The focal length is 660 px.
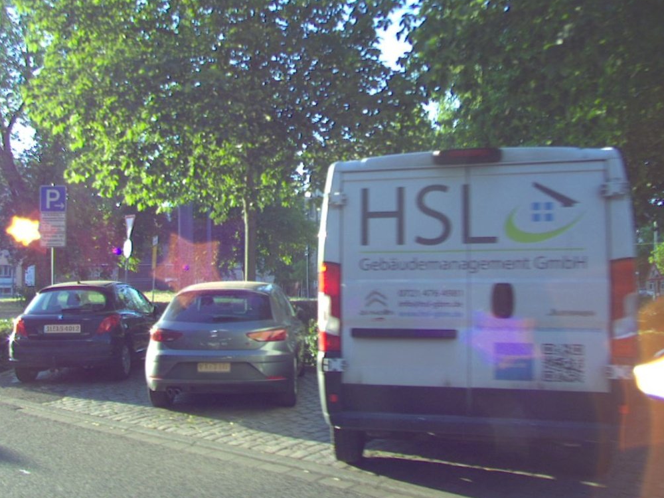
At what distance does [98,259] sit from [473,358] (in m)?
38.8

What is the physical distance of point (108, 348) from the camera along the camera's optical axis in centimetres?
902

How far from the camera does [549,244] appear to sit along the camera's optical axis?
172 inches

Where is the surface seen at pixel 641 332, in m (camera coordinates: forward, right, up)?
(4.27, 1.87, -0.50)

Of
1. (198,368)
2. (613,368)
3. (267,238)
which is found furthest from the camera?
(267,238)

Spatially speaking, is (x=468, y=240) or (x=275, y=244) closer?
(x=468, y=240)

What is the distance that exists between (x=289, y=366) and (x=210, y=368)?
0.87m

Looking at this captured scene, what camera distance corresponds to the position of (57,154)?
3405cm

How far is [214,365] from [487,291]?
3.55m

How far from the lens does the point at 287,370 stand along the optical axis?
7091 millimetres

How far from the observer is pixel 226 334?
7.01m

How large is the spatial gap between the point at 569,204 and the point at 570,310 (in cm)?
64

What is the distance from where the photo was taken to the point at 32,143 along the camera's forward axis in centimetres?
3661

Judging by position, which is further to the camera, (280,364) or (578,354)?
(280,364)

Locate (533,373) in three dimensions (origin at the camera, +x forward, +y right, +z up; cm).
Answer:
(432, 125, -76)

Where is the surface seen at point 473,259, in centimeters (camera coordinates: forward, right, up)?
(442, 90, -7)

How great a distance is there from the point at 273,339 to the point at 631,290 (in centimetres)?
386

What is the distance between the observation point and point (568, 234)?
4.37 meters

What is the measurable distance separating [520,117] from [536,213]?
402 cm

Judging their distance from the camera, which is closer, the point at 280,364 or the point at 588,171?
the point at 588,171

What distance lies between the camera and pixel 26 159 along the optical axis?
3346 centimetres

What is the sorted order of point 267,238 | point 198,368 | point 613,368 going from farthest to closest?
1. point 267,238
2. point 198,368
3. point 613,368

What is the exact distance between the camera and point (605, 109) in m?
9.97
